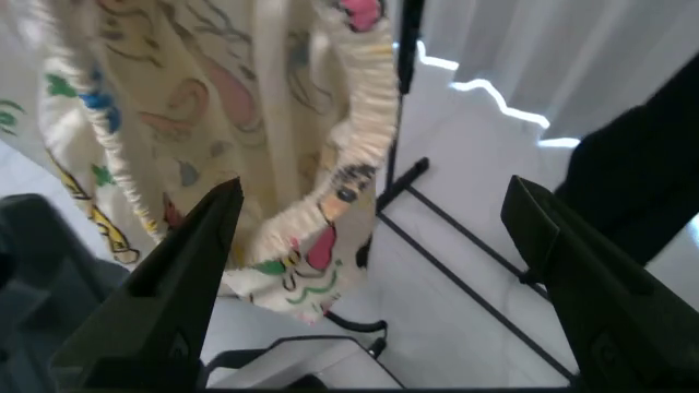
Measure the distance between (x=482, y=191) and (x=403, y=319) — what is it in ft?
1.677

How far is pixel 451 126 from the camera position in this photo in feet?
4.369

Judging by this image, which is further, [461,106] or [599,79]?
[461,106]

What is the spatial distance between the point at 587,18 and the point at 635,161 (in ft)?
2.578

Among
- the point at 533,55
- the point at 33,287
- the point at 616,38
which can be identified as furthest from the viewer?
the point at 533,55

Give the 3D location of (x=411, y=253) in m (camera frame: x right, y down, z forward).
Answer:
(0.198, 0.173, 1.091)

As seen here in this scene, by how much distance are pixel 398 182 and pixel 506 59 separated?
0.614m

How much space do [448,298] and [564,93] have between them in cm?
78.4

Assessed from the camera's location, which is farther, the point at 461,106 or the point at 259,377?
the point at 461,106

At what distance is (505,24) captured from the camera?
1.176 metres

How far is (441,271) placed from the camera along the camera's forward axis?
3.486 ft

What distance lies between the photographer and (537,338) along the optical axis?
0.957m

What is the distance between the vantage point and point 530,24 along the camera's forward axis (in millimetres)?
1110

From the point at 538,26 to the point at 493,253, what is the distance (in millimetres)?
729

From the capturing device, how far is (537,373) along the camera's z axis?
916 millimetres

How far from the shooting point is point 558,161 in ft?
4.061

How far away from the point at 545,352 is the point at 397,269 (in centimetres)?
45.3

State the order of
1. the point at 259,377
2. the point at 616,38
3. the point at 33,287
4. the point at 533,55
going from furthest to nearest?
the point at 533,55 > the point at 616,38 > the point at 259,377 > the point at 33,287

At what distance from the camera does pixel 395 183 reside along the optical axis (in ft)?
3.851

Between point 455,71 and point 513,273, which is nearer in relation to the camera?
point 513,273

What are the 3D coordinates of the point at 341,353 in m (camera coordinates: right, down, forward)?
(-0.012, 0.312, 0.705)

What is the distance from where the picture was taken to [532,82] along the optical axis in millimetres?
1225

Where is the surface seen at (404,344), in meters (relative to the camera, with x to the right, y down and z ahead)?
(0.157, 0.403, 0.964)
